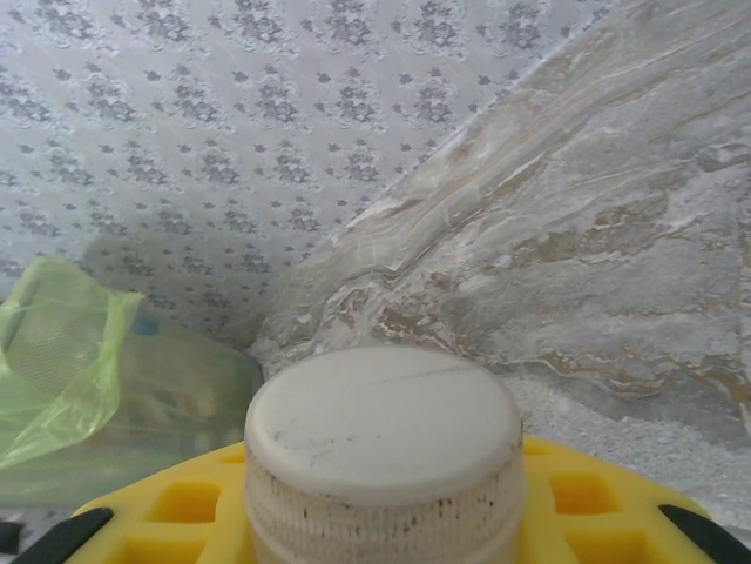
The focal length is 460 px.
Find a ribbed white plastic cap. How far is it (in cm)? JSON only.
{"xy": [384, 449], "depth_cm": 5.7}
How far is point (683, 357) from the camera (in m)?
0.268
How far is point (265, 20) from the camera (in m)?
0.432
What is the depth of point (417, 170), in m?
0.545
